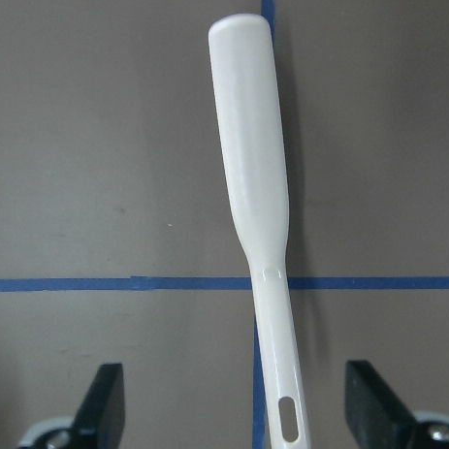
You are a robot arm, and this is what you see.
Left/right offset of the white brush handle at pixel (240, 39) with respect to the end effector (centimeters)?
right: 1.2
Is the white brush handle beyond where the jaws end up after a 30 cm advance along their pointing direction? (Y/N)
N
